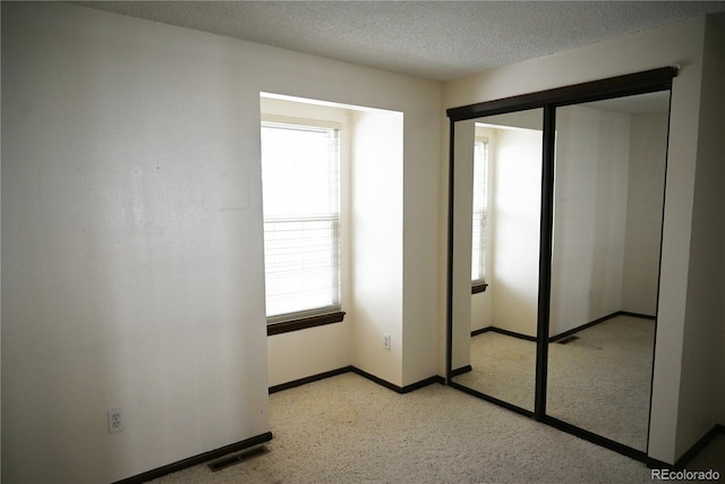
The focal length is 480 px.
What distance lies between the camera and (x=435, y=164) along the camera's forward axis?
3.72 meters

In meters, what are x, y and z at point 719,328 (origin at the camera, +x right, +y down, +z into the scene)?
(2.19, 0.53, 2.95)

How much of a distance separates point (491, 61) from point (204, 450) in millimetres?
2954

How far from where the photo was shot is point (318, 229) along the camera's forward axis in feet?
12.6

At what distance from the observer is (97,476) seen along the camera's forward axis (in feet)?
7.91

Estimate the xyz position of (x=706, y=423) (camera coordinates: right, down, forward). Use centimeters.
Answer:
(208, 109, 291)

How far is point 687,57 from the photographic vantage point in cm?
241

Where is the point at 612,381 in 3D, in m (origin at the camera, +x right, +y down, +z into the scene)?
(1.53, 0.85, 2.95)

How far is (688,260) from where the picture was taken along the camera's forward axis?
247 cm

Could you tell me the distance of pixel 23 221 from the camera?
84.5 inches

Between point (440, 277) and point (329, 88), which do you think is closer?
point (329, 88)

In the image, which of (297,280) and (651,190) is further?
(297,280)

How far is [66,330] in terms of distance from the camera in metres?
2.29

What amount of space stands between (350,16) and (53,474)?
8.55 feet

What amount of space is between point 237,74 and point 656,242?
251 cm

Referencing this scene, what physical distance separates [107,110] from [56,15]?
44 cm

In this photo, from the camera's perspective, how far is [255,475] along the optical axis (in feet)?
8.56

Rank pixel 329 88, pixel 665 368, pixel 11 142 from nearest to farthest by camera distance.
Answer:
pixel 11 142 → pixel 665 368 → pixel 329 88

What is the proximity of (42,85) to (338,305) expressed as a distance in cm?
256

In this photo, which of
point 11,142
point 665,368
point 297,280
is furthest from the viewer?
point 297,280

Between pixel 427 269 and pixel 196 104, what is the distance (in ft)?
6.75

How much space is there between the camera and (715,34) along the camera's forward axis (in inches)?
96.5

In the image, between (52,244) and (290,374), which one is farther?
(290,374)
